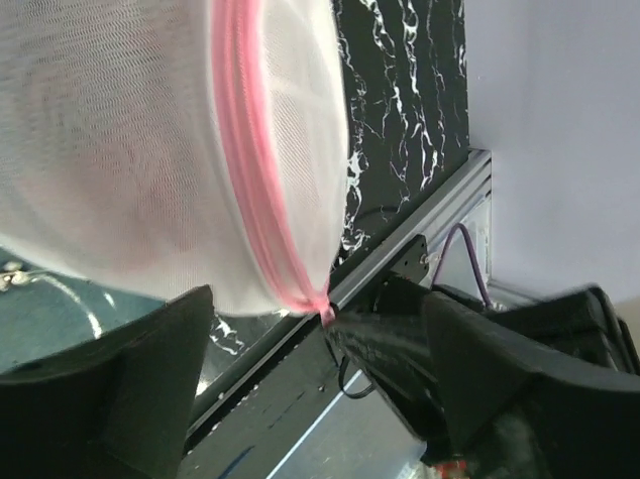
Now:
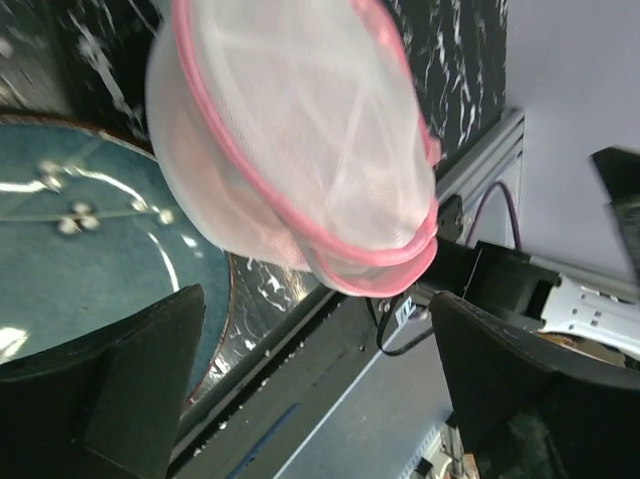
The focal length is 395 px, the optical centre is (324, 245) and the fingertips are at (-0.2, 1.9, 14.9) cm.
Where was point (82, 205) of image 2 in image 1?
[12, 263]
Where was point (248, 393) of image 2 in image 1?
[198, 438]
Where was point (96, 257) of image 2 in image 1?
[29, 312]
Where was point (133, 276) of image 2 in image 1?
[70, 328]
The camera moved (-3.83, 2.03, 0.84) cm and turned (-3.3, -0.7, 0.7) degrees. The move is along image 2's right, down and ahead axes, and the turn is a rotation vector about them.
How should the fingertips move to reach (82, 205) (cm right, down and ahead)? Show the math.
In image 1: (12, 263)
Lens distortion: small
With the camera's turn undone = (12, 263) rotated by (3.3, 0.7, -0.7) degrees = (20, 244)
Disparity in x = 20 - 82 = -62 px
Pixels from centre = 20 - 324 = -304 px
Depth = (focal length * move right - pixels from centre * move ahead) / disparity = (395 * (-3.83) - (-304) * 0.84) / (-62) = (-1512.85 - (-255.36)) / (-62) = -1257.49 / (-62) = 20.3 cm
Right of the camera: about -12.6 cm
Down from the camera: about -2.1 cm
Offset = (right, down, depth) - fingertips = (-12.6, -2.1, 20.3) - (-0.2, 1.9, 14.9) = (-12.4, -4.0, 5.4) cm
If I closed now, would that point be between the fingertips? no
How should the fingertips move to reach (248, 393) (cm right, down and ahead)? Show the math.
In image 1: (198, 438)
Lens distortion: small
With the camera's turn undone = (198, 438) rotated by (3.3, 0.7, -0.7) degrees = (209, 411)
Disparity in x = 209 - 248 = -39 px
Pixels from centre = 209 - 324 = -115 px
Depth = (focal length * move right - pixels from centre * move ahead) / disparity = (395 * (-3.83) - (-115) * 0.84) / (-39) = (-1512.85 - (-96.6)) / (-39) = -1416.25 / (-39) = 36.3 cm
Right of the camera = (x - centre x) * depth / focal length = (248 - 324) * 36.3 / 395 = -7.0 cm
Down from the camera = (y - centre y) * depth / focal length = (393 - 245) * 36.3 / 395 = 13.6 cm
Offset = (right, down, depth) - fingertips = (-7.0, 13.6, 36.3) - (-0.2, 1.9, 14.9) = (-6.8, 11.7, 21.4) cm
If I closed now, would that point be between the fingertips? no
